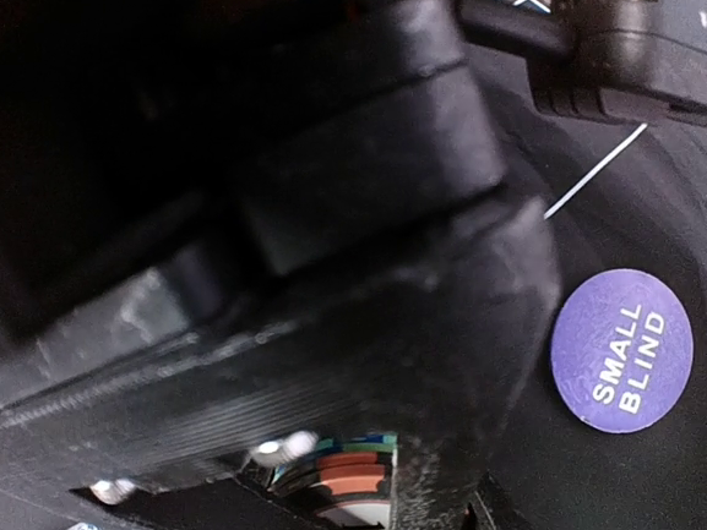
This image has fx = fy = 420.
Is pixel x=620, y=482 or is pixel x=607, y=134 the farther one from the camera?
Pixel x=607, y=134, I'd say.
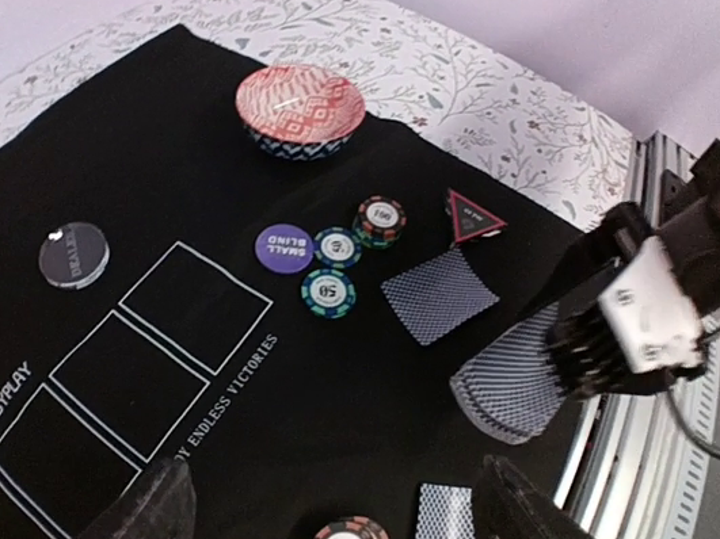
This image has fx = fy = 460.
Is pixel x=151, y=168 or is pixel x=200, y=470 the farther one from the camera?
Pixel x=151, y=168, I'd say.
